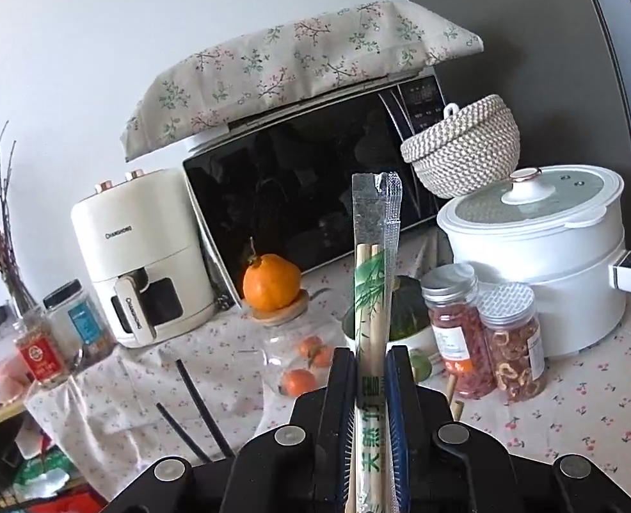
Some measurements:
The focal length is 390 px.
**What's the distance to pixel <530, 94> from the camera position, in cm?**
62.1

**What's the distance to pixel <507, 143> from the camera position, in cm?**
45.3

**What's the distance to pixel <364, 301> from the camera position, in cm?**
12.7

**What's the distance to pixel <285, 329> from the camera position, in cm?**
52.0

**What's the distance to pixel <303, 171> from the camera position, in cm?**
61.0

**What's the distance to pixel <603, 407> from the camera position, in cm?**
29.2

